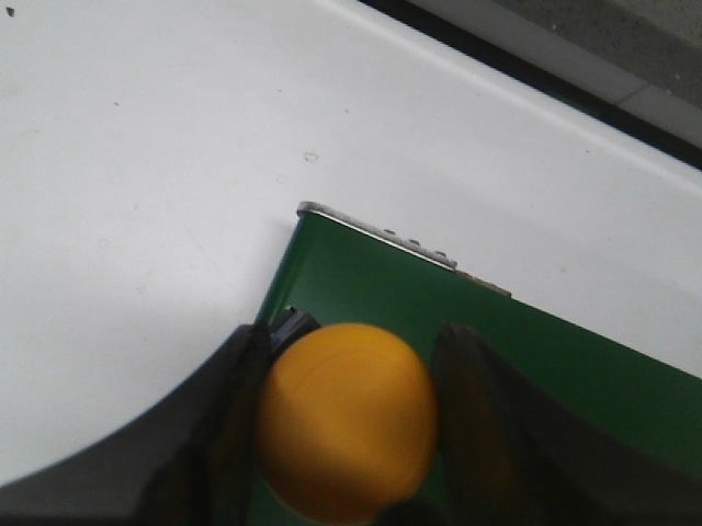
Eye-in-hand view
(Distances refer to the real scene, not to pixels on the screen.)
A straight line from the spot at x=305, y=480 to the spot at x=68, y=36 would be 12.1 inches long.
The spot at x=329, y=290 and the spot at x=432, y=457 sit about 5.5 inches from each other.
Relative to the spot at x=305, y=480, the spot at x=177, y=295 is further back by 7.6 inches.
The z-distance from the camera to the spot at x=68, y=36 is 12.3 inches.
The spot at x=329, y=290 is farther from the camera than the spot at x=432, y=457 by 5.4 inches.
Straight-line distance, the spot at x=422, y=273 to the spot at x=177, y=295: 5.4 inches.
